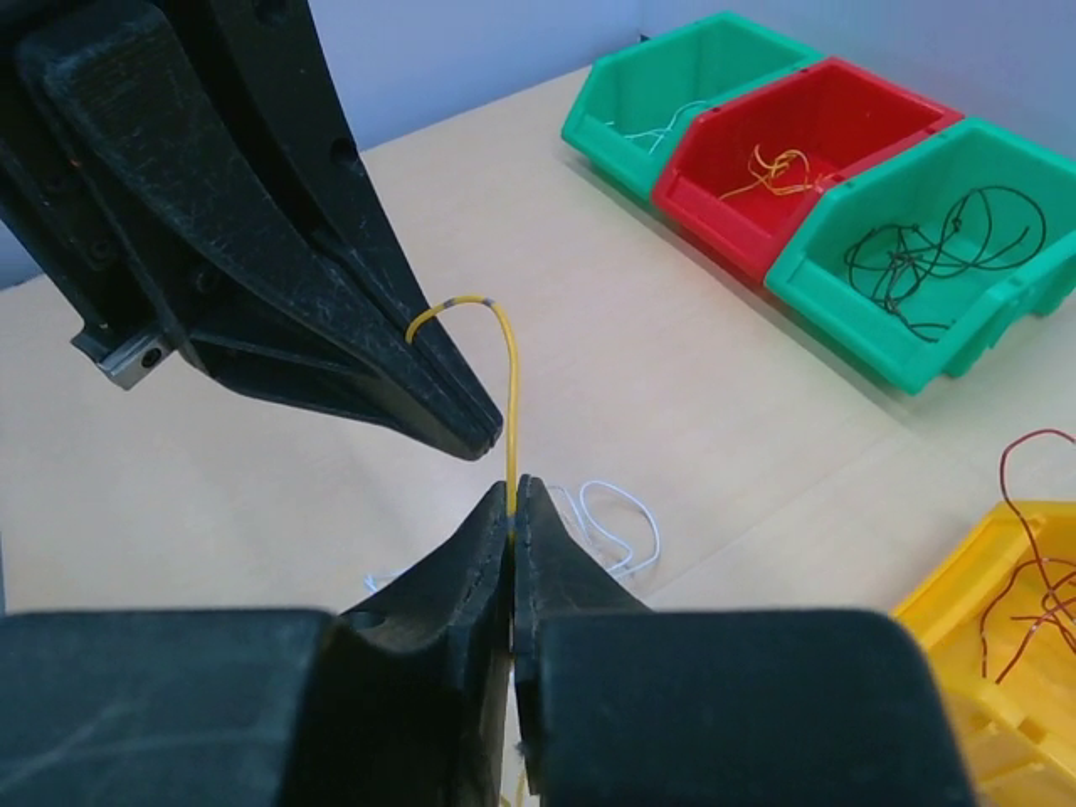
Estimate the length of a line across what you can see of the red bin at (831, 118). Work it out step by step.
Actual size ≈ 18.7 cm
Edges: (688, 234), (878, 78)
Size in the image = √((878 - 688)² + (234 - 78)²) = 246 px
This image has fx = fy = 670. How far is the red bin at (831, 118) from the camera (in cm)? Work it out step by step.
Depth = focal length · actual size / size in the image = 670 · 18.7 / 246 = 50.9 cm
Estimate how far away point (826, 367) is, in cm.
42.2
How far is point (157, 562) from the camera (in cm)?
37.4
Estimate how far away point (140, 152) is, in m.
0.113
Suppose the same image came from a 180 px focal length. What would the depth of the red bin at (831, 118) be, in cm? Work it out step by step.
Depth = focal length · actual size / size in the image = 180 · 18.7 / 246 = 13.7 cm
